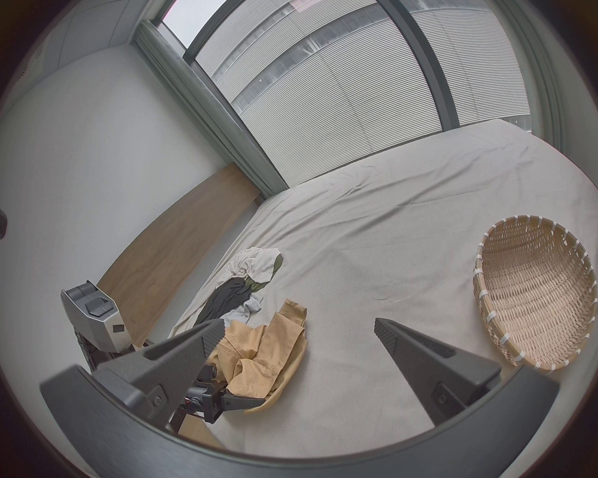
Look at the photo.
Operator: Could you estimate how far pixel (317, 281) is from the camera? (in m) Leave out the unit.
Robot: 0.455
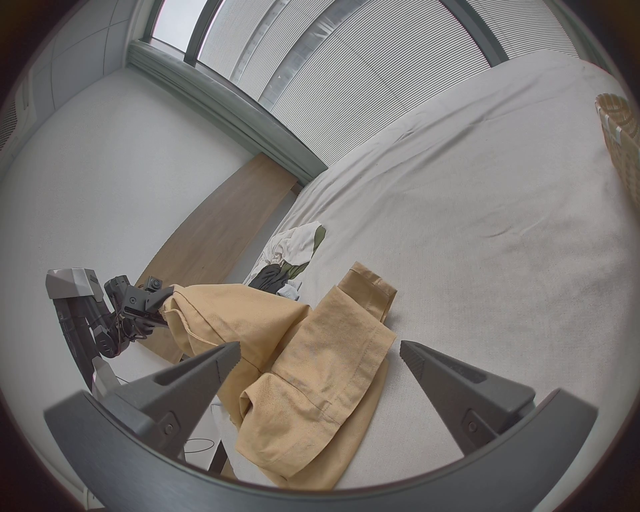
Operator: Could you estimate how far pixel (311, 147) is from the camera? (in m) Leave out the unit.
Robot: 1.219
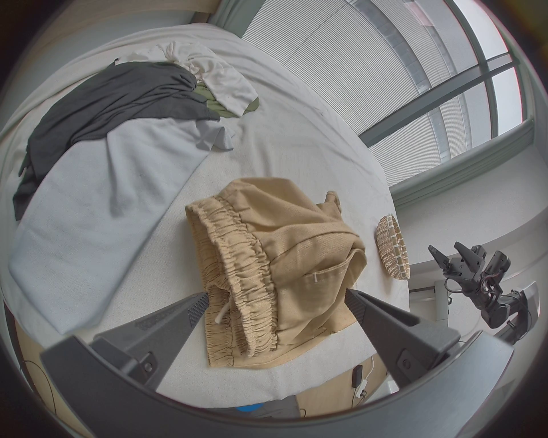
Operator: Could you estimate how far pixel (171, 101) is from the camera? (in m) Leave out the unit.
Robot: 0.163
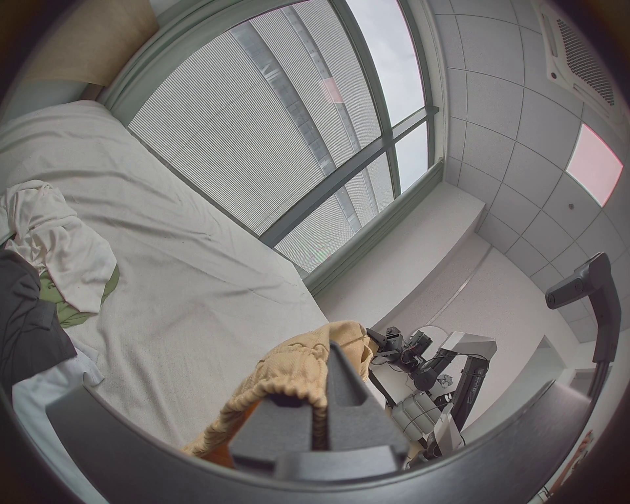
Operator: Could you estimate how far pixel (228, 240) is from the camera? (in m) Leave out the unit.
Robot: 0.833
